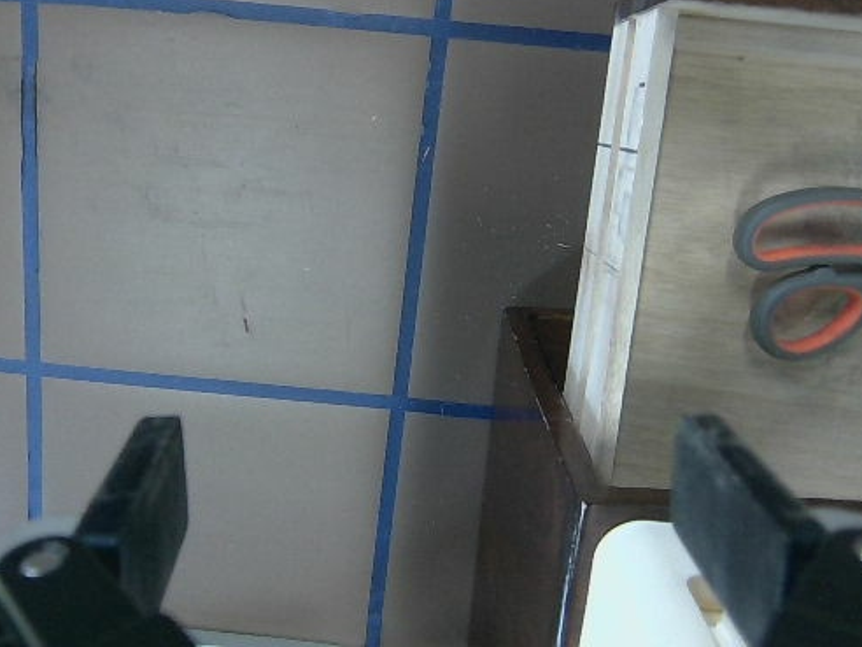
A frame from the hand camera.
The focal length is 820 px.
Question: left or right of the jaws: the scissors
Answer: Right

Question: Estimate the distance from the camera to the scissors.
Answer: 36.6 cm

